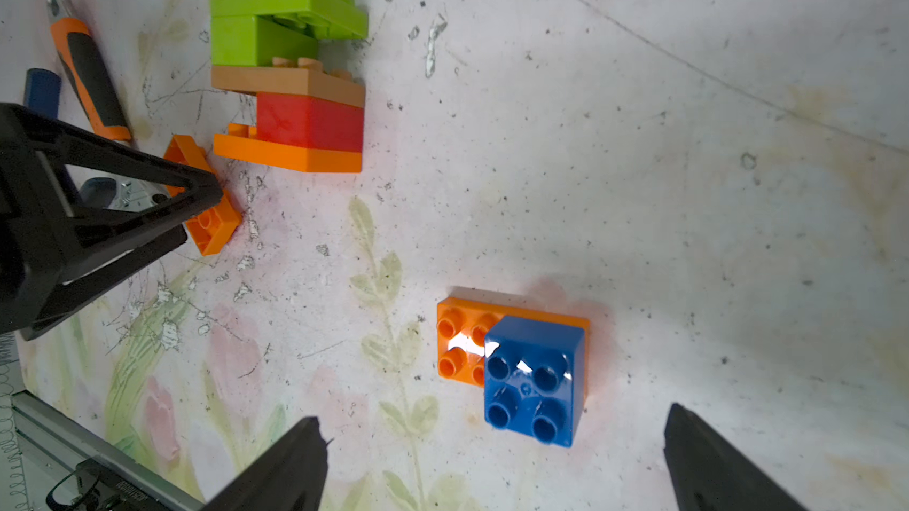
> Would the orange-handled wrench at <86, 72> mostly fit inside a crop of the image's left half?
yes
> Which direction, left or right, should a viewer glance to move from the orange-handled wrench at <86, 72> over to the blue brick at <535, 371> in this picture?
right
> If the two were slid sideways, each keeping its distance from the camera, until they overlapped in the picture, which of the long orange lego brick at <467, 320> or the orange-handled wrench at <86, 72> would be on top?
the long orange lego brick
> If you rotated this photo by 180 degrees, would the long orange lego brick at <467, 320> be the lower of the two, compared with the orange-handled wrench at <86, 72>?
no
> Suppose a leash fixed at the camera lets a toy go as far as the orange-handled wrench at <86, 72> at most. Could the toy get to the long orange lego brick at <467, 320>?
yes
> Sorting the blue brick at <535, 371> and the orange-handled wrench at <86, 72> by pixel row counted from the top, largest first, which ends up first in the list: the blue brick at <535, 371> or the orange-handled wrench at <86, 72>?
the blue brick
